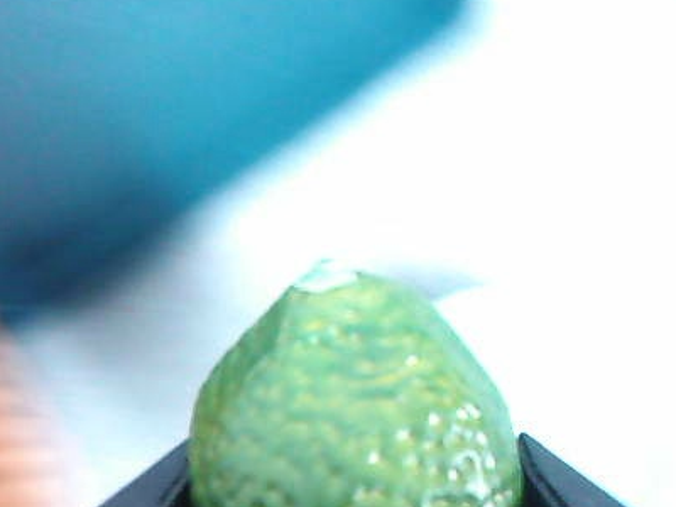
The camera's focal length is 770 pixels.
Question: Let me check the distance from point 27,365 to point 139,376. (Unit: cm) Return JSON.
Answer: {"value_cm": 3.8}

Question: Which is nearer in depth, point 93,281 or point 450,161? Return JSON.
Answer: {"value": "point 93,281"}

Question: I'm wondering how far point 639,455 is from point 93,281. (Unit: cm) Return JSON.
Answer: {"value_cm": 23.7}

